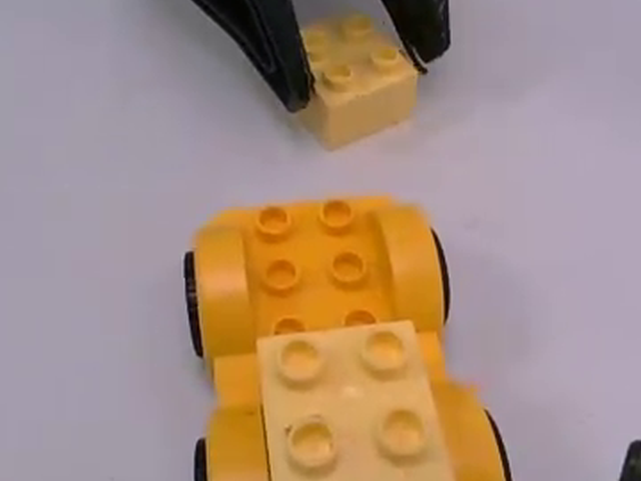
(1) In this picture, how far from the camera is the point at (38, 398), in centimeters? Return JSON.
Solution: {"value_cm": 17.0}
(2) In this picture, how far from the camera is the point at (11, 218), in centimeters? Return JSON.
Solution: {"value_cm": 20.3}
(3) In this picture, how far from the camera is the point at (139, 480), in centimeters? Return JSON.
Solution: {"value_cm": 15.9}
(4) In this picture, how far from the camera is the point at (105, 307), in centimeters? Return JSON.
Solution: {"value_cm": 18.6}
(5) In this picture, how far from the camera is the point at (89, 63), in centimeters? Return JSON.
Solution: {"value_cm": 24.5}
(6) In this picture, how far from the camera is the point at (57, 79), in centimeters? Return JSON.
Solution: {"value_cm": 23.9}
